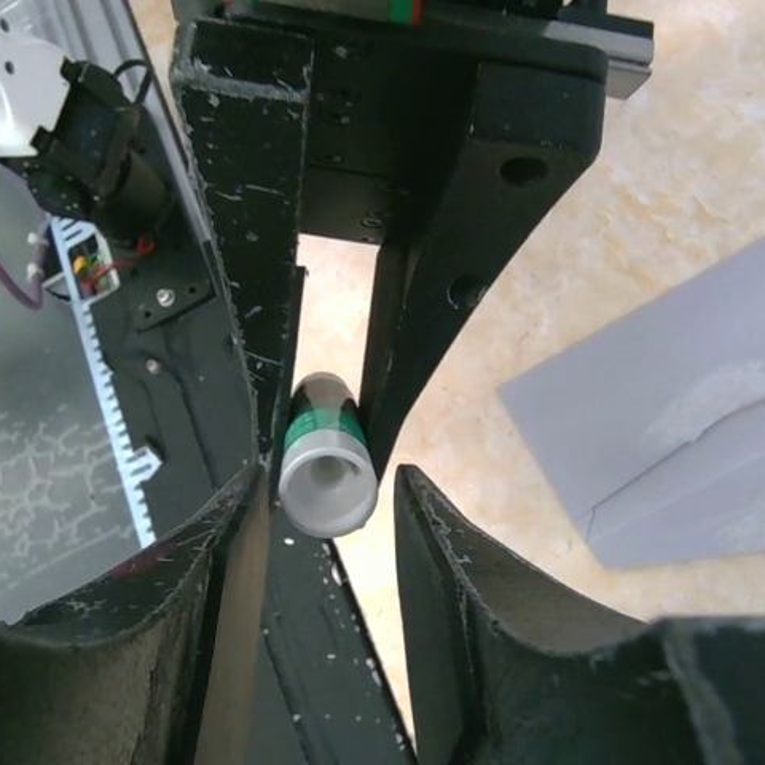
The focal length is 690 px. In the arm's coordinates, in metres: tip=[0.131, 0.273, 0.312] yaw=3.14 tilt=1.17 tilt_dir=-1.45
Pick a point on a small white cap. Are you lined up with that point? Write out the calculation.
Small white cap: pixel (327, 482)
Where the gripper would land if lowered straight down: (330, 482)
Offset right in the image ≈ 0.003 m
Offset up in the image ≈ -0.002 m
Image right, in the arm's axes = (cos(yaw), sin(yaw)) = (cos(3.14), sin(3.14)) = (-1.000, 0.002)
Image up, in the arm's axes = (-sin(yaw), cos(yaw)) = (-0.002, -1.000)
Move = offset right × image right + offset up × image up = 0.003 × (-1.000, 0.002) + (-0.002) × (-0.002, -1.000) = (-0.003, 0.002) m
Target = tip + move = (0.131, 0.273) + (-0.003, 0.002) = (0.128, 0.275) m
Distance to move = √((-0.003)² + 0.002²) = 0.004 m
Lined up (within 0.02 m)? 0.004 < 0.02, so yes
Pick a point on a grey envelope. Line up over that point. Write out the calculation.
Grey envelope: pixel (722, 423)
Where the gripper would land if lowered straight down: (330, 482)
Offset right in the image ≈ 0.154 m
Offset up in the image ≈ 0.071 m
Image right, in the arm's axes = (cos(yaw), sin(yaw)) = (cos(3.14), sin(3.14)) = (-1.000, 0.002)
Image up, in the arm's axes = (-sin(yaw), cos(yaw)) = (-0.002, -1.000)
Move = offset right × image right + offset up × image up = 0.154 × (-1.000, 0.002) + 0.071 × (-0.002, -1.000) = (-0.154, -0.071) m
Target = tip + move = (0.131, 0.273) + (-0.154, -0.071) = (-0.023, 0.202) m
Distance to move = √((-0.154)² + (-0.071)²) = 0.170 m
Lined up already (within 0.02 m)? 0.170 ≥ 0.02, so no
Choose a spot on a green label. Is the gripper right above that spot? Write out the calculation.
Green label: pixel (317, 418)
Where the gripper would land if lowered straight down: (330, 482)
Offset right in the image ≈ -0.003 m
Offset up in the image ≈ 0.014 m
Image right, in the arm's axes = (cos(yaw), sin(yaw)) = (cos(3.14), sin(3.14)) = (-1.000, 0.002)
Image up, in the arm's axes = (-sin(yaw), cos(yaw)) = (-0.002, -1.000)
Move = offset right × image right + offset up × image up = -0.003 × (-1.000, 0.002) + 0.014 × (-0.002, -1.000) = (0.003, -0.014) m
Target = tip + move = (0.131, 0.273) + (0.003, -0.014) = (0.134, 0.259) m
Distance to move = √(0.003² + (-0.014)²) = 0.014 m
Lined up (within 0.02 m)? 0.014 < 0.02, so yes
